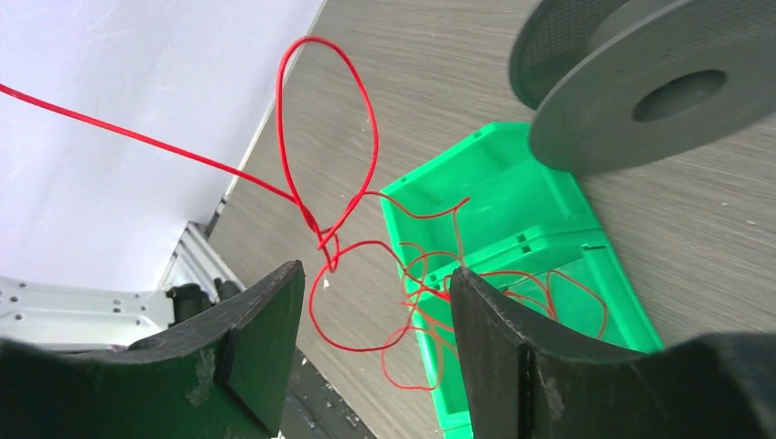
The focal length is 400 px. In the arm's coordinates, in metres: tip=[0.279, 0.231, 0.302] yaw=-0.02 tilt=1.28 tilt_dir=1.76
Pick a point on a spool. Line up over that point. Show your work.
Spool: at (645, 73)
Where the gripper would land: (553, 327)
Gap right in the image ≈ 0.107 m
Gap up in the image ≈ 0.132 m
Image right, in the arm's axes = (cos(yaw), sin(yaw)) = (cos(-0.02), sin(-0.02)) = (1.000, -0.020)
Image up, in the arm's axes = (-sin(yaw), cos(yaw)) = (0.020, 1.000)
Move = gap right * image right + gap up * image up = 0.107 * (1.000, -0.020) + 0.132 * (0.020, 1.000) = (0.110, 0.130) m
Target = tip + move = (0.279, 0.231) + (0.110, 0.130) = (0.389, 0.361) m
Distance to move = sqrt(0.110^2 + 0.130^2) = 0.170 m
Lined up before the move (within 0.02 m)? 0.170 >= 0.02, so no
